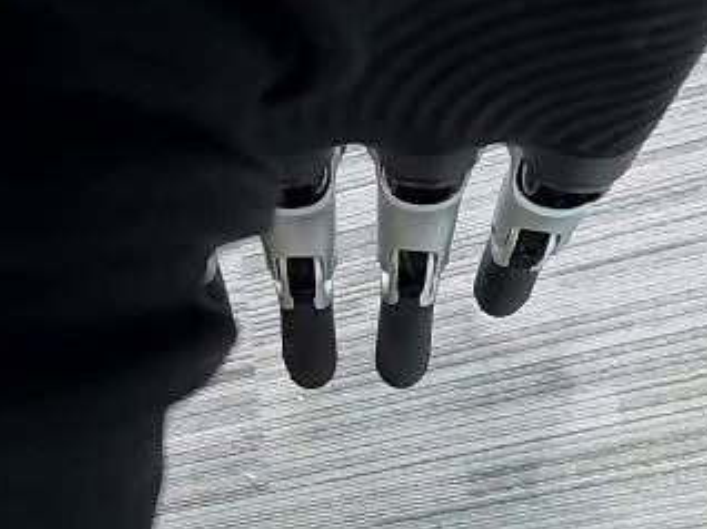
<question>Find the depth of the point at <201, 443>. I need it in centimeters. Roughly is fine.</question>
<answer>About 58cm from the camera.</answer>
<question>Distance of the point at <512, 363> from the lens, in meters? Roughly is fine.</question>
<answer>The camera is 0.54m from the point at <512, 363>.</answer>
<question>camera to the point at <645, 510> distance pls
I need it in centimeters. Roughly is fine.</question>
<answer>Its depth is about 47cm.</answer>
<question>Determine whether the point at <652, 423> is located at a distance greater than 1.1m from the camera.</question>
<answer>No.</answer>
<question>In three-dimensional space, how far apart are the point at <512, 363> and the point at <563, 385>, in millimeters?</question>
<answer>It's about 45mm.</answer>
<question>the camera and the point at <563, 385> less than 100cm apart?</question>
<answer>Yes.</answer>
